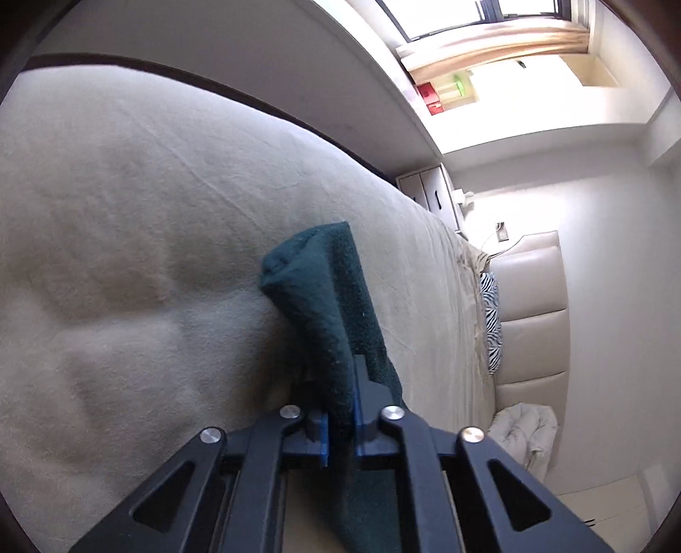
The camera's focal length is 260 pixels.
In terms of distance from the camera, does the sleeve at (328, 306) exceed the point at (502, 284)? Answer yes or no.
No

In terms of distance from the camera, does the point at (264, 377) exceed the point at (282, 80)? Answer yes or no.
No

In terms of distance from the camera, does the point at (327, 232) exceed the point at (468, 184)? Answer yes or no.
No

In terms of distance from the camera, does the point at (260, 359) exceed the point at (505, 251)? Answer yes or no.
No

